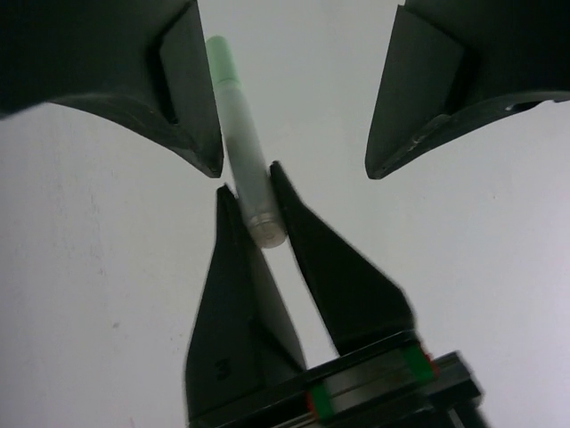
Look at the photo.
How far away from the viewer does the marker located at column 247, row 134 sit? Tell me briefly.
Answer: 0.141 meters.
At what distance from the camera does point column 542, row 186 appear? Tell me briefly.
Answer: Roughly 0.769 meters from the viewpoint.
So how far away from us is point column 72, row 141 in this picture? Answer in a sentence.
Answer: The depth is 0.484 meters.
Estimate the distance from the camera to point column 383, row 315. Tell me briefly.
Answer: Maybe 0.083 meters.
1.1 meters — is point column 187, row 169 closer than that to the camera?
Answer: yes
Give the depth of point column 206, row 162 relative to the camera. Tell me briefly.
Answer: Roughly 0.124 meters from the viewpoint.
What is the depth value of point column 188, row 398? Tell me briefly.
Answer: Somewhere near 0.084 meters.
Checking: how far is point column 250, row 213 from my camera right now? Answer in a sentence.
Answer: It's roughly 0.121 meters from the lens.
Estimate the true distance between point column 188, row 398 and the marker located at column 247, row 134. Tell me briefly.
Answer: Somewhere around 0.096 meters.
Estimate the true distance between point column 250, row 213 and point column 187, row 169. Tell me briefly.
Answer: Just about 0.441 meters.
